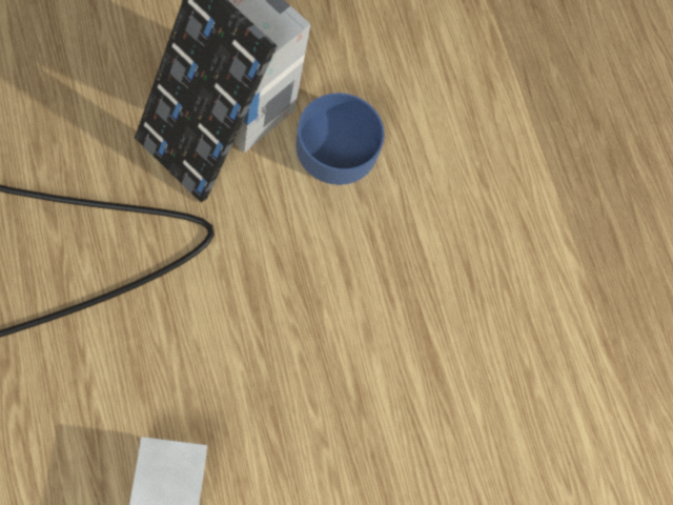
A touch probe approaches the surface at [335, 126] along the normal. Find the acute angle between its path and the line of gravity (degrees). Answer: Roughly 0 degrees
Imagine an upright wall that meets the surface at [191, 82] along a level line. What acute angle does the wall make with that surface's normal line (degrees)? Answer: Roughly 69 degrees
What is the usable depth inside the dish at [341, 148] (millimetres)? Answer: Roughly 29 millimeters
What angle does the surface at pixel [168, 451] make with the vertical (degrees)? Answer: Roughly 90 degrees
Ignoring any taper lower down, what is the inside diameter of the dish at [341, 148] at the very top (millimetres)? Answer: Roughly 76 millimeters
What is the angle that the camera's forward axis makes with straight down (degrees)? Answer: Roughly 22 degrees
